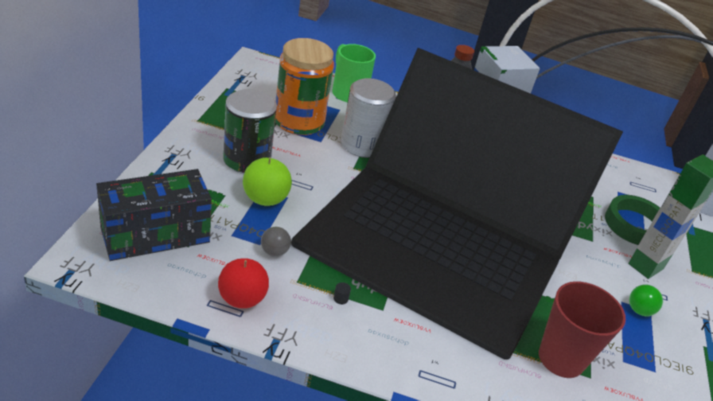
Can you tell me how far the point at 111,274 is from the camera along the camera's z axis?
873mm

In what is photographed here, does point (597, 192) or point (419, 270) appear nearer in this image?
point (419, 270)

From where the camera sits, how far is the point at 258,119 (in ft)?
3.29

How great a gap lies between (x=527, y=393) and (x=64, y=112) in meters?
0.92

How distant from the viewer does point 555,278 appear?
100.1cm

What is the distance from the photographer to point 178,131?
1.12 meters

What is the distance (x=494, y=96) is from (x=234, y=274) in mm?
476

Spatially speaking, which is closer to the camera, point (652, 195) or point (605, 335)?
point (605, 335)

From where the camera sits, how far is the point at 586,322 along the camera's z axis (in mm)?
878

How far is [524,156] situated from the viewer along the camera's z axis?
1.03 metres

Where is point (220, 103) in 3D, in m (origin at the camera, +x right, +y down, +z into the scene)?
(-0.233, -0.166, 1.201)

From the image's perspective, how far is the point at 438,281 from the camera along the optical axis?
94.0 cm

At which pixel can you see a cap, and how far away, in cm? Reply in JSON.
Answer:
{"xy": [341, 293], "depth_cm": 88.3}

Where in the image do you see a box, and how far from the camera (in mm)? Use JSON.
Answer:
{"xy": [153, 213], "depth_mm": 868}

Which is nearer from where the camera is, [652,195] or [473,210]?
[473,210]

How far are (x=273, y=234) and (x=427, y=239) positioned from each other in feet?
0.75

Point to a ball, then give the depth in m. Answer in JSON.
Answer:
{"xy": [275, 241], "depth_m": 0.916}

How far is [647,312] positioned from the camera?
3.110ft

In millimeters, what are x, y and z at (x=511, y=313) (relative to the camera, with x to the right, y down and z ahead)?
(203, 149, 916)

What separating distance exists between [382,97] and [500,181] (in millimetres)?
223

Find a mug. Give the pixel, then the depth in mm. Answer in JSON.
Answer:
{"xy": [351, 68], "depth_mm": 1227}
